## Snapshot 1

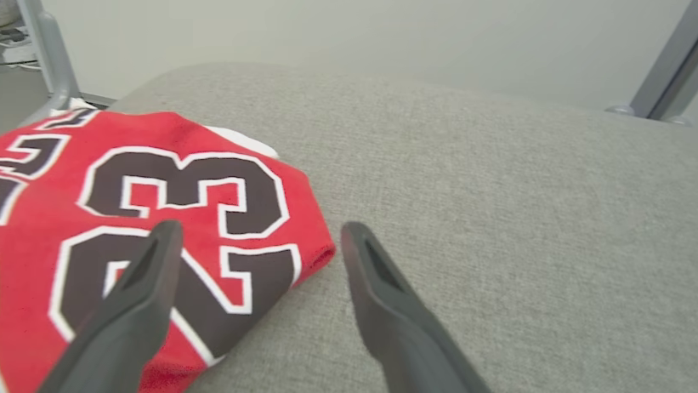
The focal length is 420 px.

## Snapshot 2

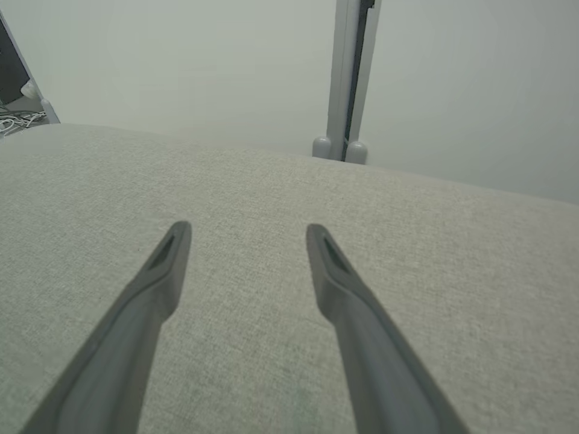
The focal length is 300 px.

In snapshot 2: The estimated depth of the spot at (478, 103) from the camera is 19.1 in.
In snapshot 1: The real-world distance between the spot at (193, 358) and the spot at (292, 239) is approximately 2.2 in.
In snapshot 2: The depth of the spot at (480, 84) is 18.4 in.
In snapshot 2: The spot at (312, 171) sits 12.4 in from the camera.
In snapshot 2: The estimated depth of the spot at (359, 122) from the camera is 22.7 in.
